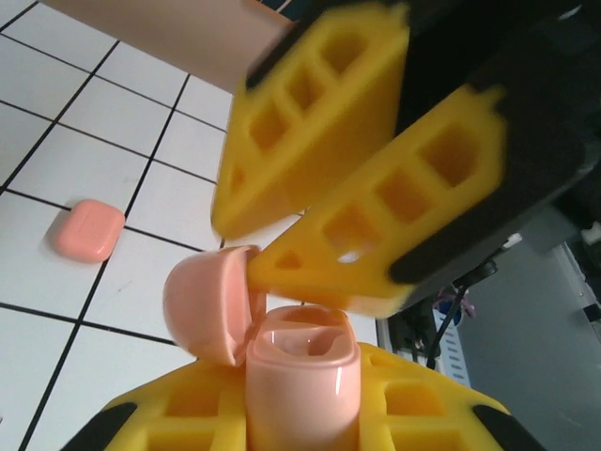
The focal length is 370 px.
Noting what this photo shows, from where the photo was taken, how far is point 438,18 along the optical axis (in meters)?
0.08

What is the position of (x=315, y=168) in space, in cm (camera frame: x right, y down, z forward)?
(0.4, -1.5, 9.4)

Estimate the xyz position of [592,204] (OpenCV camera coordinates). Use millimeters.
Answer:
(75, -6, 94)

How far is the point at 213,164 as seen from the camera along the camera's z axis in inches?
18.18

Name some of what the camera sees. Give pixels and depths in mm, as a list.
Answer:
- pale pink charging case (302,376): 57 mm
- closed coral case (87,230): 317 mm

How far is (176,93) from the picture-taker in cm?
50.4

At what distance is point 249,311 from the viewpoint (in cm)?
7.6

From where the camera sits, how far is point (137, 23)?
1.824 feet

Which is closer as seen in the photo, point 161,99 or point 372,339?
point 372,339

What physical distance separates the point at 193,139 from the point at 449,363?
1.405 ft

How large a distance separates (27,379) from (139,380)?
73 millimetres

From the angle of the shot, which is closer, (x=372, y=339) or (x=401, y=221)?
(x=401, y=221)

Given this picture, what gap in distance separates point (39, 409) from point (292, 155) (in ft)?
0.92

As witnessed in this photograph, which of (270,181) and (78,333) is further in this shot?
(78,333)

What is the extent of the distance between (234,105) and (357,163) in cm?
3.8

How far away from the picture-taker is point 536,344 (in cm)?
57.5

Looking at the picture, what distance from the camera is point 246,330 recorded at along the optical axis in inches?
2.81

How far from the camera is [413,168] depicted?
7.0 cm
